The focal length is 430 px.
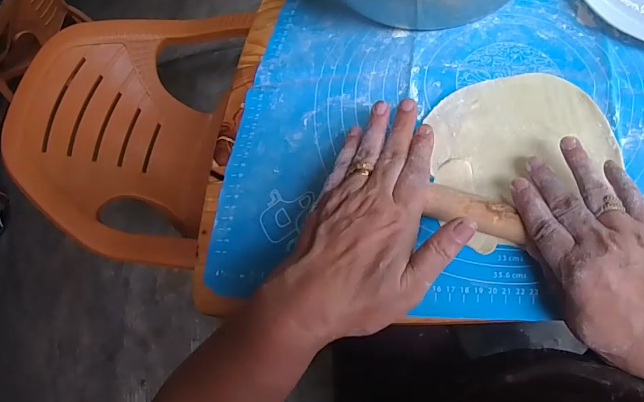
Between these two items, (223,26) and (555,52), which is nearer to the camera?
(555,52)

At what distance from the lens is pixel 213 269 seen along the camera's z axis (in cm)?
35.8

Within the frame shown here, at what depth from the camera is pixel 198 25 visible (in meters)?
0.904

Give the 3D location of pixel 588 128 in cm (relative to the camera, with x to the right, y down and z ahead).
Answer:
(20.7, -6.0, 28.9)

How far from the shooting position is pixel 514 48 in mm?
343

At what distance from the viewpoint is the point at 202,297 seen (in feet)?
1.149

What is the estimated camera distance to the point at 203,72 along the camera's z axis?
4.609 ft

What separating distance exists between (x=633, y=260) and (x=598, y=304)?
0.034 m

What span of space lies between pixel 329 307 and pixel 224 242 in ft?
0.481

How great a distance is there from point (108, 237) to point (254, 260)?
0.529m

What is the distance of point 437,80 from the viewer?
1.163 ft

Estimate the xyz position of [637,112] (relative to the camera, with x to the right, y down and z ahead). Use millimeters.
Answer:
(257, -79, 282)

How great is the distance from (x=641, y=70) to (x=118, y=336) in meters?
1.342

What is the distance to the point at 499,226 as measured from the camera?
0.890ft

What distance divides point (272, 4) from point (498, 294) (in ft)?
1.306

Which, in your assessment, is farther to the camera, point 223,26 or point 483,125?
point 223,26

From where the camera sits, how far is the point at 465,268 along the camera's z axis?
0.290 meters

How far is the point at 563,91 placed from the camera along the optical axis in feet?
1.021

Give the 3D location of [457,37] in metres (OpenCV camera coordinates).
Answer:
(0.118, -0.154, 0.366)

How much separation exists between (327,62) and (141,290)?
3.473 feet
